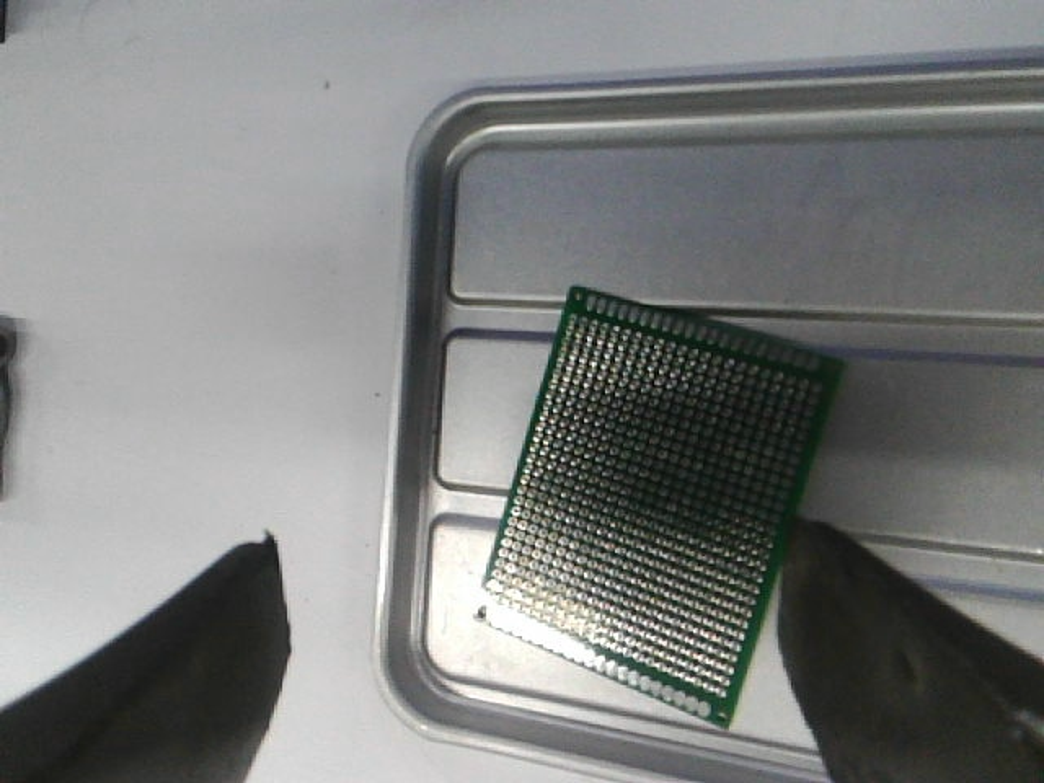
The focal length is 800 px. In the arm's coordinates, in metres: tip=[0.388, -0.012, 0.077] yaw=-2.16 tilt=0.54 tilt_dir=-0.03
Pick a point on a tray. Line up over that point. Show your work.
Tray: pixel (853, 216)
Spot straight below the gripper: (626, 538)
Gap right in the picture ≈ 0.050 m
Gap up in the picture ≈ 0.067 m
Picture right, in the arm's axes = (cos(yaw), sin(yaw)) = (cos(-2.16), sin(-2.16)) = (-0.556, -0.831)
Picture up, in the arm's axes = (-sin(yaw), cos(yaw)) = (0.831, -0.556)
Move = gap right × picture right + gap up × picture up = 0.050 × (-0.556, -0.831) + 0.067 × (0.831, -0.556) = (0.028, -0.079) m
Target = tip + move = (0.388, -0.012) + (0.028, -0.079) = (0.416, -0.091) m
Distance to move = √(0.028² + (-0.079)²) = 0.084 m
Already lined up (within 0.02 m)? 0.084 ≥ 0.02, so no
